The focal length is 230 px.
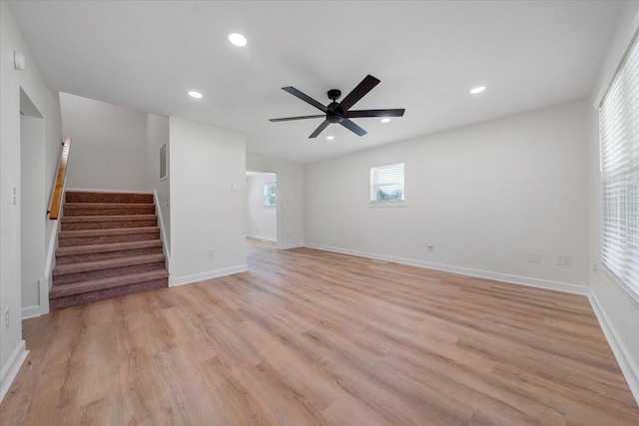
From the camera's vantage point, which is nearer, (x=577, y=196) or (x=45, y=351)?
(x=45, y=351)

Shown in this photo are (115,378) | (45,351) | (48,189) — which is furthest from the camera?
(48,189)

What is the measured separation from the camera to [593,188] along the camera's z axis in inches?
104

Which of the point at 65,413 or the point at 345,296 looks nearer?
the point at 65,413

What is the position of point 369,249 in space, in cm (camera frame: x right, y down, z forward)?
(113, 83, 522)

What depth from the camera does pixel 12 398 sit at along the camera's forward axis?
134 cm

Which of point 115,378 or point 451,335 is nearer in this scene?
point 115,378

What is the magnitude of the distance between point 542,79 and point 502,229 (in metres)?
1.99

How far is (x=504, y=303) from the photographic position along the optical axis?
2656 mm

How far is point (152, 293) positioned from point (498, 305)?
4.22 m

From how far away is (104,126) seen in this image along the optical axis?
526cm

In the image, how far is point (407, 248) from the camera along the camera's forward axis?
179 inches

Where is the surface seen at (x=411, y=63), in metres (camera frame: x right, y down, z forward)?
(0.86, -1.39, 2.16)

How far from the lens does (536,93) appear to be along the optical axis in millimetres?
2730

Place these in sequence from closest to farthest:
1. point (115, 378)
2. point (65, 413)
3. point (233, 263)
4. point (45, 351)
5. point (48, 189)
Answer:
point (65, 413)
point (115, 378)
point (45, 351)
point (48, 189)
point (233, 263)

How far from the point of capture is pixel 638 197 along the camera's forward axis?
59.1 inches

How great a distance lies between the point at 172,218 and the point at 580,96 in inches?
218

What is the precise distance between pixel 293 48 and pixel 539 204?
12.1 feet

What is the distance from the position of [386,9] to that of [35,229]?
3.84 m

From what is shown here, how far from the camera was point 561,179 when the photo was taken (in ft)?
9.95

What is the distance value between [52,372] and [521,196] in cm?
515

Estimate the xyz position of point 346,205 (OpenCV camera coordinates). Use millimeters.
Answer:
(670, -195, 5680)

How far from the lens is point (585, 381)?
1.47 m
